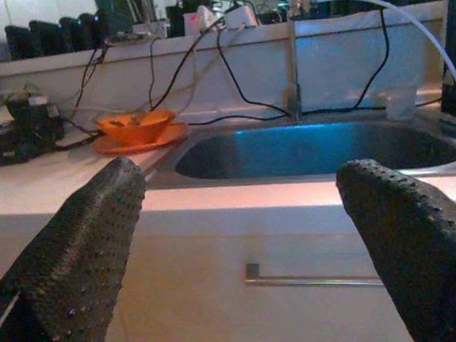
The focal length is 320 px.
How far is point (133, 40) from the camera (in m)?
0.793
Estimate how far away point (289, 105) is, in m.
0.776
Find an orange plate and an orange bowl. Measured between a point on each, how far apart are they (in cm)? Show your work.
Orange plate: pixel (105, 145), depth ~ 69.3 cm
Orange bowl: pixel (131, 129), depth ~ 65.2 cm
Difference across the image ~ 7.5 cm
Depth difference = 69.3 - 65.2 = 4.1 cm
Total distance = sqrt(difference across the image**2 + depth difference**2) = sqrt(7.5**2 + 4.1**2) = 8.5 cm
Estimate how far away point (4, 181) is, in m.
0.573
